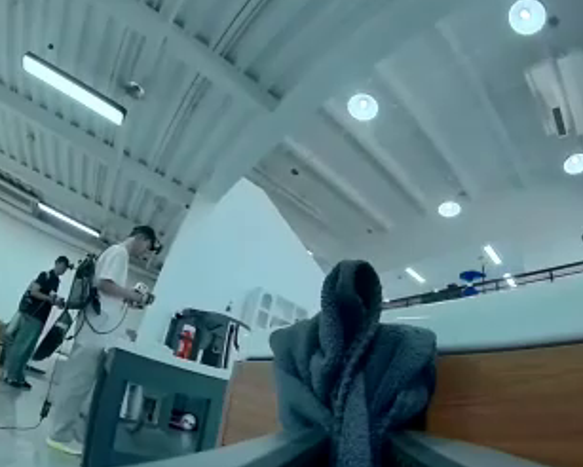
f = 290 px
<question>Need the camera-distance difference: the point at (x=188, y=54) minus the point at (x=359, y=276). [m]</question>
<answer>1.99</answer>
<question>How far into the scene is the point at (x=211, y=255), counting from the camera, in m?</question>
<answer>3.80</answer>
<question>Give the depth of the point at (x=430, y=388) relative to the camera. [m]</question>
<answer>0.09</answer>
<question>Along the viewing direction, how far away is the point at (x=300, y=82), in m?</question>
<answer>2.11</answer>
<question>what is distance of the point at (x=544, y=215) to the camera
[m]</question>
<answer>4.85</answer>
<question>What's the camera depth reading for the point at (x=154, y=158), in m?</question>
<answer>3.52</answer>
